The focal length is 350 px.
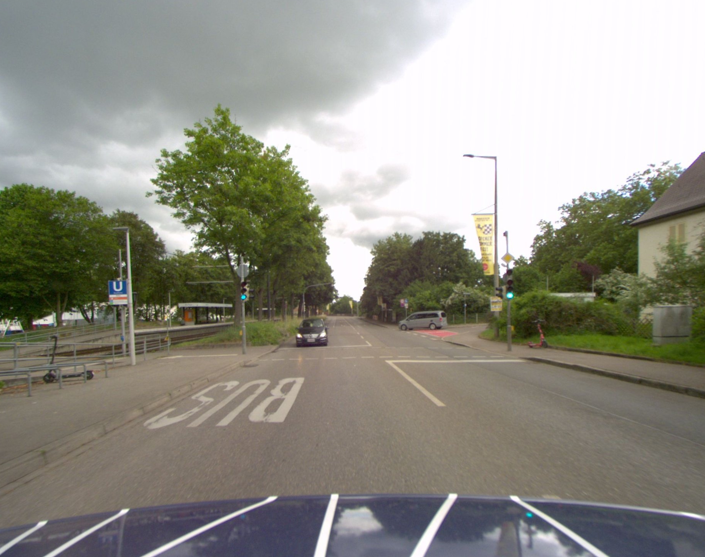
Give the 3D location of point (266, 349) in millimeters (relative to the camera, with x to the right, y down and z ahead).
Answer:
(-4560, 3792, 17962)

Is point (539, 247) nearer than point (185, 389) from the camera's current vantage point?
No

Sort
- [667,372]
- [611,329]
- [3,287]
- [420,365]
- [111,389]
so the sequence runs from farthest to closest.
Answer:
[3,287] → [611,329] → [420,365] → [667,372] → [111,389]

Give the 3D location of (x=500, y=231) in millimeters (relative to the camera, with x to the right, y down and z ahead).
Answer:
(8711, -2691, 21703)

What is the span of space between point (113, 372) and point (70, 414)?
22.7ft

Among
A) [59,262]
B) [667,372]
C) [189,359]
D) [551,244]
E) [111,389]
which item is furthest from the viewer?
[551,244]

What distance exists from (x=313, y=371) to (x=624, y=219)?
196ft

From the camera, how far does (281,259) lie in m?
20.3

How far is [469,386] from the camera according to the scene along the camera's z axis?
27.3ft

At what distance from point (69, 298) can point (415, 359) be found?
99.5ft

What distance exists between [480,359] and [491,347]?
4.86m

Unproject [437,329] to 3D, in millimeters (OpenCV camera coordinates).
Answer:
(8651, 5328, 36023)

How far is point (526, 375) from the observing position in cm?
977

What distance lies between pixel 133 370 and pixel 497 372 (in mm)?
12268

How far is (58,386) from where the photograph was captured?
297 inches

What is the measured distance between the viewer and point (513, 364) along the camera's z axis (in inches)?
472

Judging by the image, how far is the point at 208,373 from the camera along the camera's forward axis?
9.95 meters

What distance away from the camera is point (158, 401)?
655cm

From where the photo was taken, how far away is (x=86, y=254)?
84.9ft

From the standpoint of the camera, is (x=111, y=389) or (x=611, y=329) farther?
(x=611, y=329)

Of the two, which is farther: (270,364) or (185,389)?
(270,364)

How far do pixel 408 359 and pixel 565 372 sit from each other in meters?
5.10

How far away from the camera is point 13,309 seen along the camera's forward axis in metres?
24.0
